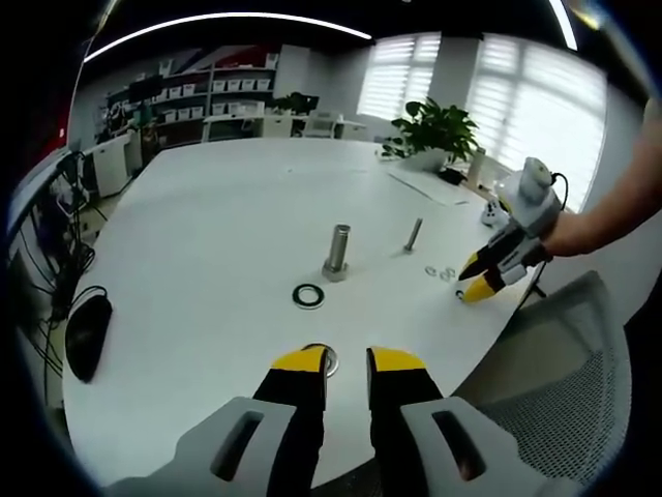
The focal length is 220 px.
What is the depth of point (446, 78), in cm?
224.3
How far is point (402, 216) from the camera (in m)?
0.455
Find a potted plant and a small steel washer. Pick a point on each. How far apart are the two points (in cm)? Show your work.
Potted plant: at (435, 139), depth: about 84.2 cm
Small steel washer: at (308, 305), depth: about 23.0 cm
Gap across the image: about 73.8 cm
Depth gap = 84.2 - 23.0 = 61.2 cm
Straight-line distance = sqrt(gap across the image^2 + depth gap^2) = sqrt(73.8^2 + 61.2^2) = 95.9 cm
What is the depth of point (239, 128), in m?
4.178
